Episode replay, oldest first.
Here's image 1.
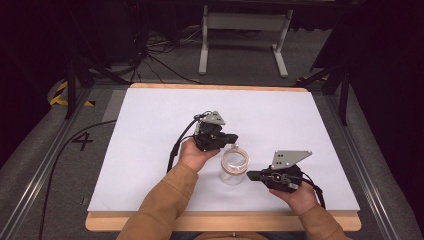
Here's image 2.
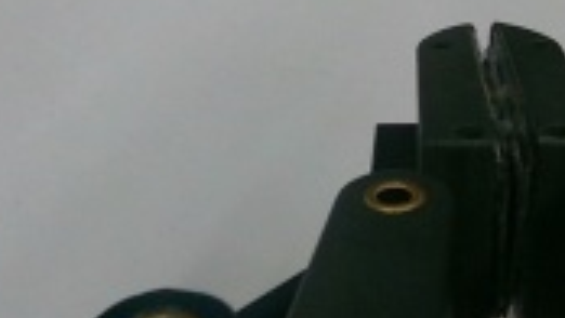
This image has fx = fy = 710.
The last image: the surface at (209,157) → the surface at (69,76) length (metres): 0.056
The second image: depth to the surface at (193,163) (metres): 0.231
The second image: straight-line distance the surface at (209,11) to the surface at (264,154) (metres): 0.066
